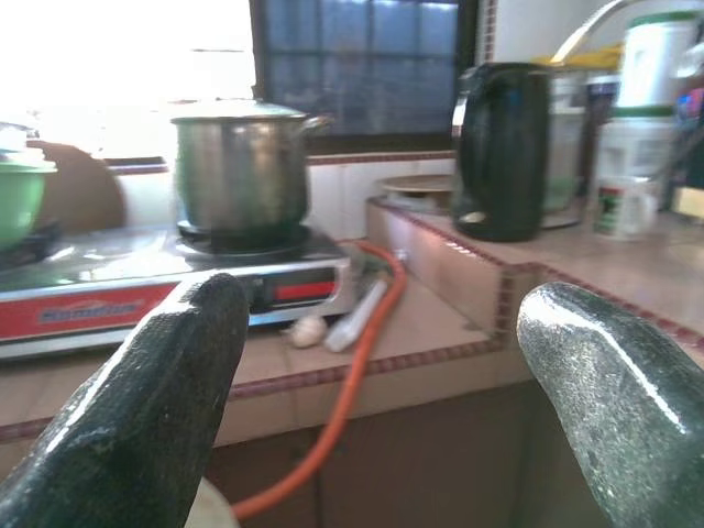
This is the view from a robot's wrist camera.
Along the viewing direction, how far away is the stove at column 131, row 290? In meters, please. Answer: Depth: 0.552 m.
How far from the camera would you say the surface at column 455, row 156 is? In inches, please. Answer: Around 24.8 in.
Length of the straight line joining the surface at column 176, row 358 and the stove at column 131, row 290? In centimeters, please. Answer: Around 54.7 cm.
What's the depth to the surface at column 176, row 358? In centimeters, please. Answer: 6.8 cm from the camera.
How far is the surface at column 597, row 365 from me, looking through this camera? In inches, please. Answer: I'd say 2.9 in.
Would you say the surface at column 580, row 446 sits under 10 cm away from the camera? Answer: Yes
